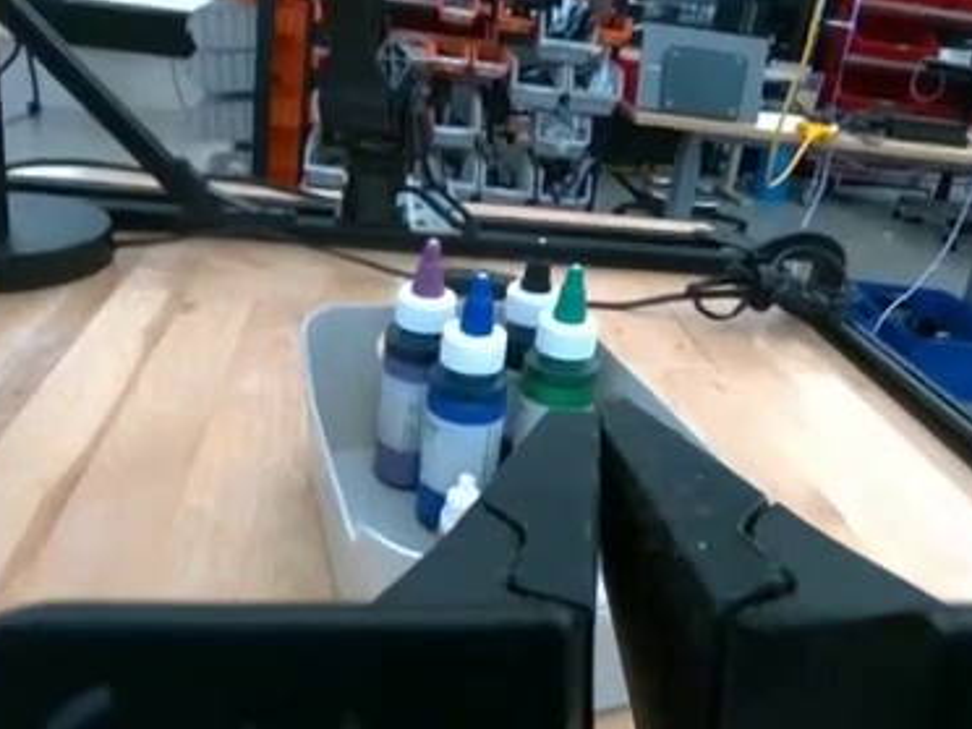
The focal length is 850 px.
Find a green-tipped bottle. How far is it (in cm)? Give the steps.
Position in the image: (563, 367)
Edge pixels: (530, 351), (597, 361)
Apparent span = √((597 - 530)² + (361 - 351)²) = 68 px
Real span ≈ 3.1 cm
Depth = focal length · real span / apparent span = 850 · 3.1 / 68 = 38.8 cm
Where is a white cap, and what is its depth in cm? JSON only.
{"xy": [421, 314], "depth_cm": 39.2}
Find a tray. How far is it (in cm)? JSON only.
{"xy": [364, 555], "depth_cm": 25.5}
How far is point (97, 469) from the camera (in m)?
0.397
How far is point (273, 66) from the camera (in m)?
2.440
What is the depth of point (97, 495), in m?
0.380
